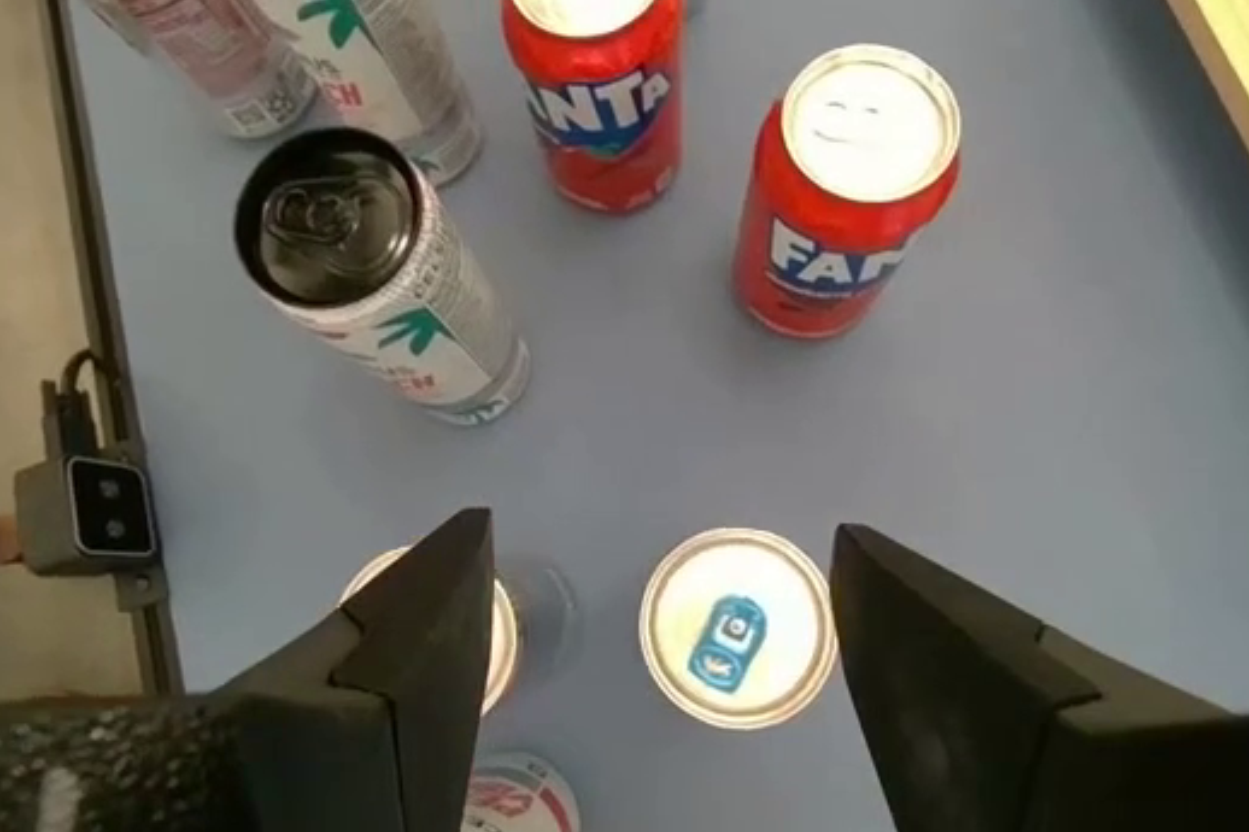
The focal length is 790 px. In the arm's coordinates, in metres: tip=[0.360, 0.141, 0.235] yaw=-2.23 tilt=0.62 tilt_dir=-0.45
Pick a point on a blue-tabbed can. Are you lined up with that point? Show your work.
Blue-tabbed can: at (734, 623)
Going straight down, the gripper lands at: (693, 589)
Offset right in the image ≈ 0.010 m
Offset up in the image ≈ -0.008 m
Image right, in the arm's axes = (cos(yaw), sin(yaw)) = (cos(-2.23), sin(-2.23)) = (-0.612, -0.790)
Image up, in the arm's axes = (-sin(yaw), cos(yaw)) = (0.790, -0.612)
Move = offset right · image right + offset up · image up = 0.010 · (-0.612, -0.790) + (-0.008) · (0.790, -0.612) = (-0.012, -0.003) m
New position = tip + move = (0.360, 0.141) + (-0.012, -0.003) = (0.348, 0.138) m
Length of the move = √((-0.012)² + (-0.003)²) = 0.012 m
Lined up (within 0.02 m)? 0.012 < 0.02, so yes
